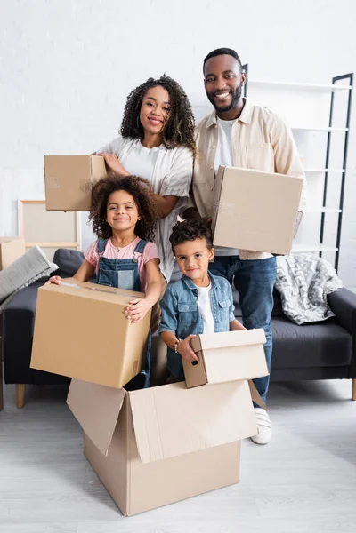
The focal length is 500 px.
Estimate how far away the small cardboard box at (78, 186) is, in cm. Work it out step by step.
Edge pixels: (43, 173), (107, 173)
True size ≈ 21.5 cm
Size in the image = 107 − 43 = 64 px
Distance = focal length × true size ÷ size in the image = 500 × 21.5 ÷ 64 = 168.0 cm
